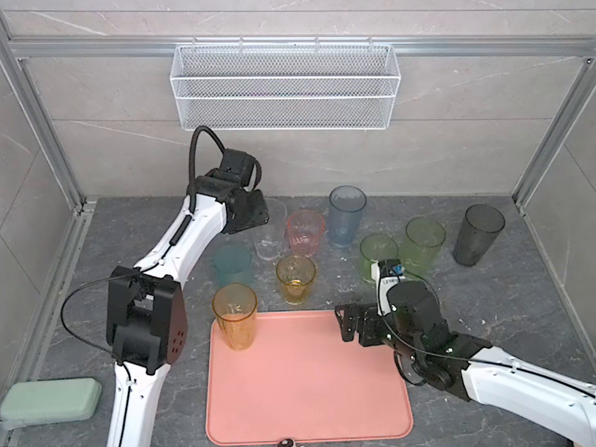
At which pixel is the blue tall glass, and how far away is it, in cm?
(346, 207), 103.4 cm
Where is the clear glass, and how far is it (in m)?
(267, 250), 1.094 m
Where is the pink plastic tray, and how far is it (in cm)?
(298, 371), 92.7 cm
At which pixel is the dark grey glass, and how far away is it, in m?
(483, 223), 1.005 m
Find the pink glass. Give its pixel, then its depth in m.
(305, 228), 1.109 m
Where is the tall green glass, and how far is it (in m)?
(424, 239), 0.998 m
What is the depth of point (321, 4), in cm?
89.0
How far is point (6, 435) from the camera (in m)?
0.866
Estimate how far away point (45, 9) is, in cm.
90.3
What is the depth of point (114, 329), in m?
0.621
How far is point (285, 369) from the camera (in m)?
0.925
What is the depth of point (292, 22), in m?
0.920
